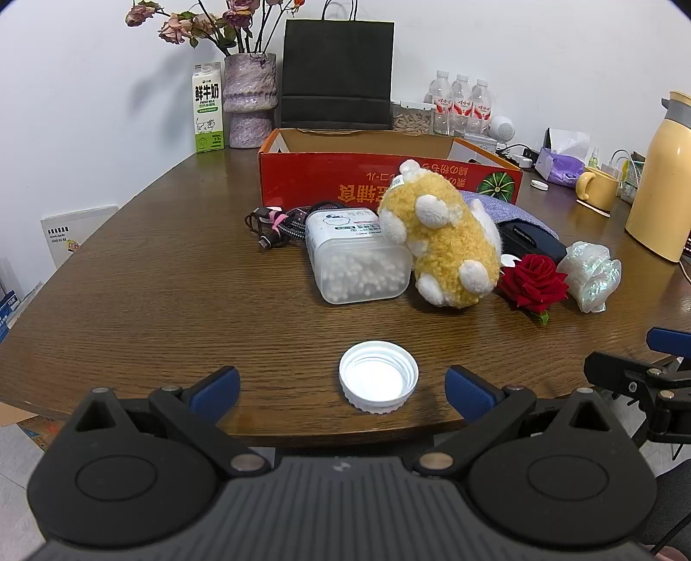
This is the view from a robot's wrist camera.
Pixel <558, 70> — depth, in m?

Roughly 0.670 m.

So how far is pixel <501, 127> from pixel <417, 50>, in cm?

They're about 31.4 cm apart.

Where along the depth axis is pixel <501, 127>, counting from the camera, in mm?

The camera is 742 mm from pixel <501, 127>.

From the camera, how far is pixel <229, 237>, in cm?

The depth is 31.5 cm.

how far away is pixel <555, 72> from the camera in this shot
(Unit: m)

0.677 m from the camera.

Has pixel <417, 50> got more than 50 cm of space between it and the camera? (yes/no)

yes

